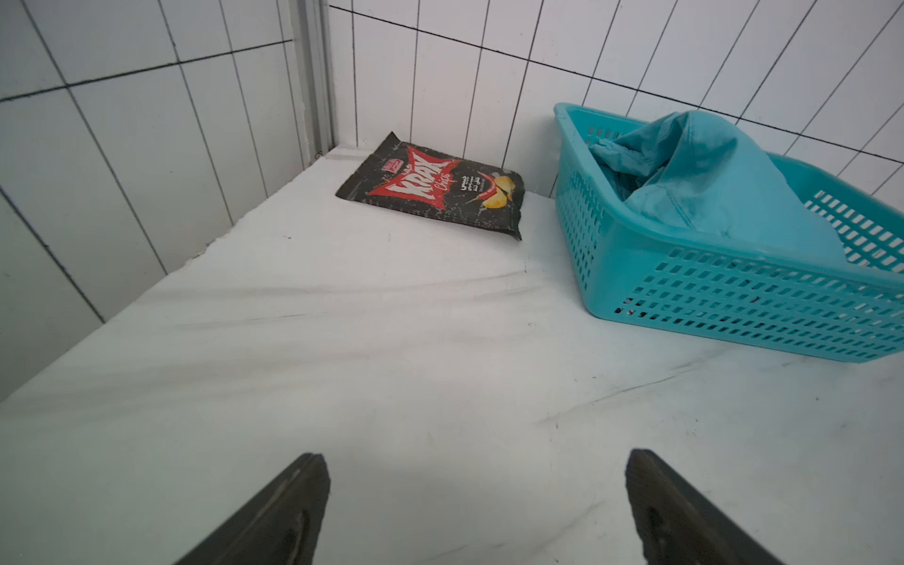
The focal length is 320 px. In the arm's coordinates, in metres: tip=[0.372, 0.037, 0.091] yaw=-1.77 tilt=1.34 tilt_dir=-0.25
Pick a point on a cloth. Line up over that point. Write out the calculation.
Cloth: pixel (695, 175)
Where the gripper would land: (427, 536)
Offset right in the picture ≈ 0.186 m
Offset up in the picture ≈ 0.208 m
Picture right, in the arm's axes = (cos(yaw), sin(yaw)) = (cos(-1.77), sin(-1.77)) = (-0.198, -0.980)
Picture up, in the arm's axes = (-sin(yaw), cos(yaw)) = (0.980, -0.198)
Move = offset right × picture right + offset up × picture up = 0.186 × (-0.198, -0.980) + 0.208 × (0.980, -0.198) = (0.167, -0.223) m
Goal = tip + move = (0.372, 0.037) + (0.167, -0.223) = (0.539, -0.186) m
Distance to move = √(0.167² + (-0.223)²) = 0.279 m
Lined up before the move (within 0.02 m)? 0.279 ≥ 0.02, so no
